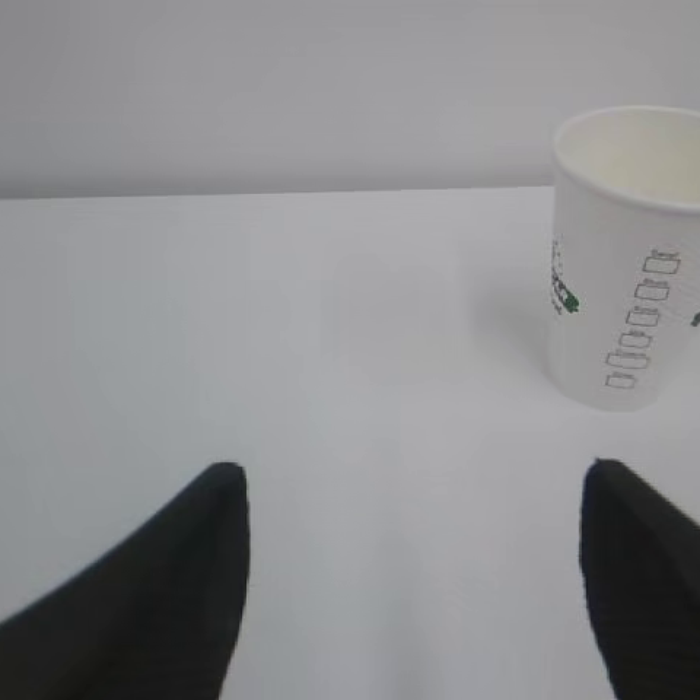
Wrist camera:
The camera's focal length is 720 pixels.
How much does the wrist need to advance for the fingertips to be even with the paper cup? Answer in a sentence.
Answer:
That'd be 144 mm.
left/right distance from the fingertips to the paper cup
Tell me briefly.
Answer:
Roughly 96 mm to the right for the paper cup.
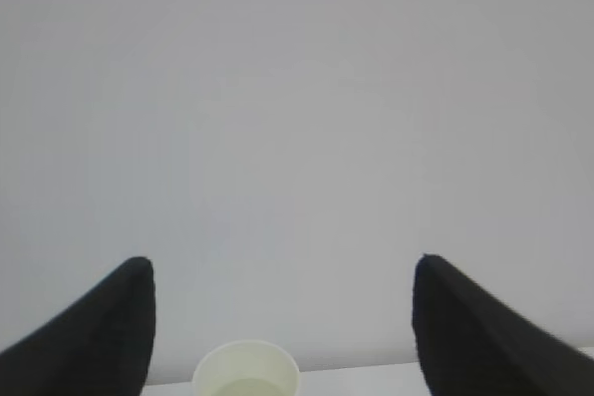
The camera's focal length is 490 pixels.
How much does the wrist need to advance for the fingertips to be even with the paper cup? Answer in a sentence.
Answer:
That'd be 236 mm.
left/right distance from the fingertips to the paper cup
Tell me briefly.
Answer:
Roughly 28 mm to the left for the paper cup.
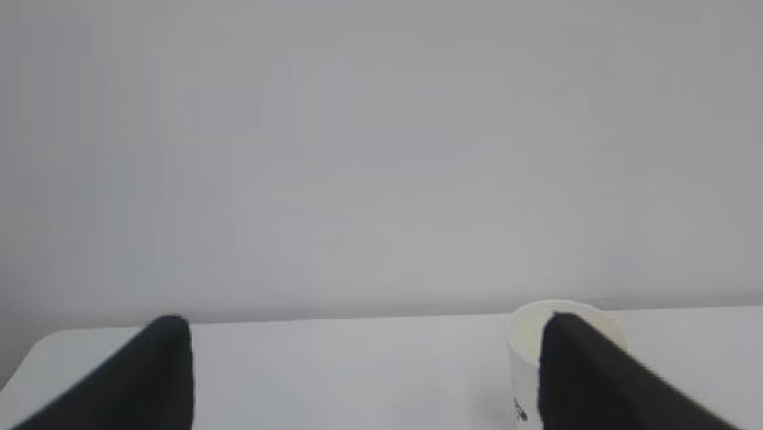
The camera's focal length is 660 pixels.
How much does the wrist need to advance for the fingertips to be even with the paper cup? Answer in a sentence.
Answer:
That'd be 327 mm.
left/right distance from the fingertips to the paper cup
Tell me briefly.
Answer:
Roughly 124 mm to the right for the paper cup.
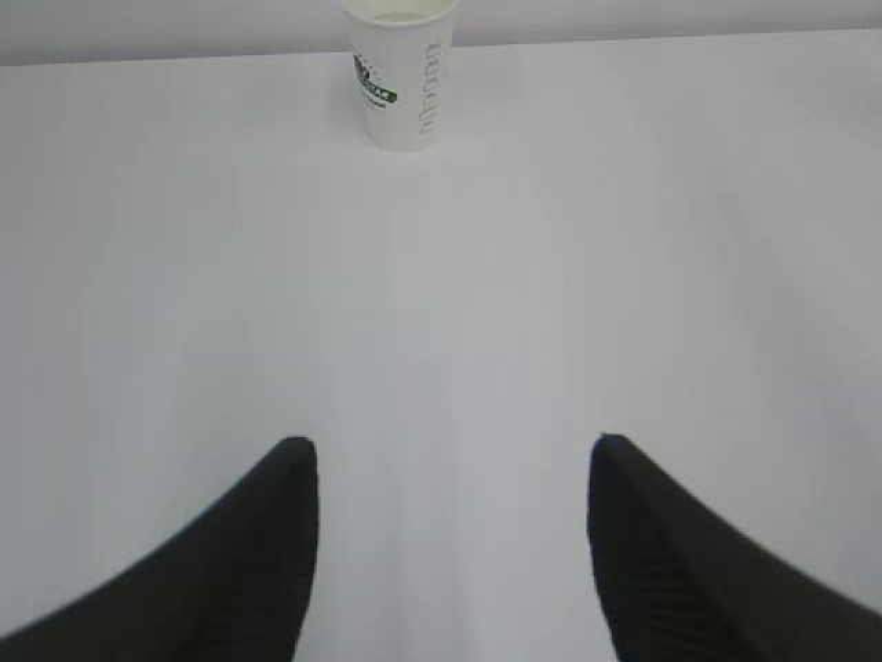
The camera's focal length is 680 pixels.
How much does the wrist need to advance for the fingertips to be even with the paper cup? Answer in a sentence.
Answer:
That'd be 385 mm.
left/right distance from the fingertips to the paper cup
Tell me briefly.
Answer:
Roughly 32 mm to the left for the paper cup.
